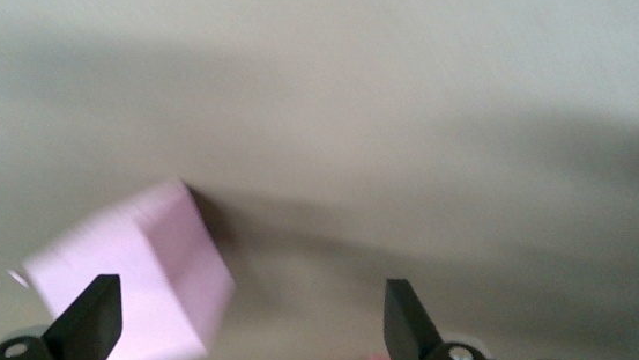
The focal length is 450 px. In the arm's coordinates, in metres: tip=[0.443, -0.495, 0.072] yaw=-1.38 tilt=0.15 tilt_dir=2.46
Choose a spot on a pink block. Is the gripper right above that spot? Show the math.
Pink block: pixel (151, 239)
Where the gripper would land: (279, 220)
Error right in the picture: about -0.047 m
Error up in the picture: about 0.013 m, after correcting for the viewing angle (in raw pixels, the point is below the landing spot)
Picture right, in the arm's axes = (cos(yaw), sin(yaw)) = (cos(-1.38), sin(-1.38)) = (0.190, -0.982)
Picture up, in the arm's axes = (-sin(yaw), cos(yaw)) = (0.982, 0.190)
Move = error right * picture right + error up * picture up = -0.047 * (0.190, -0.982) + 0.013 * (0.982, 0.190) = (0.004, 0.049) m
New position = tip + move = (0.443, -0.495) + (0.004, 0.049) = (0.447, -0.446) m
Distance to move = sqrt(0.004^2 + 0.049^2) = 0.049 m
Lined up (within 0.02 m)? 0.049 >= 0.02, so no
